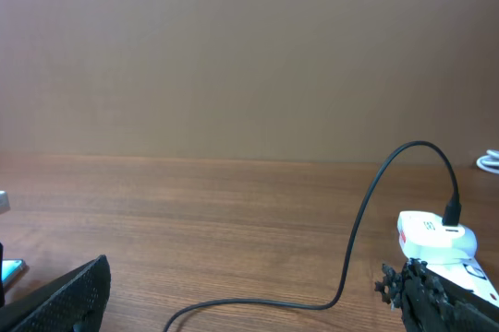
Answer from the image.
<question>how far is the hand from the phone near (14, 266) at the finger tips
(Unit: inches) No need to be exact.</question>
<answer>16</answer>
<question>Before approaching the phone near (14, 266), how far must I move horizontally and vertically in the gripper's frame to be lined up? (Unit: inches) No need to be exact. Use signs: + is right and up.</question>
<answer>[-12, -7]</answer>
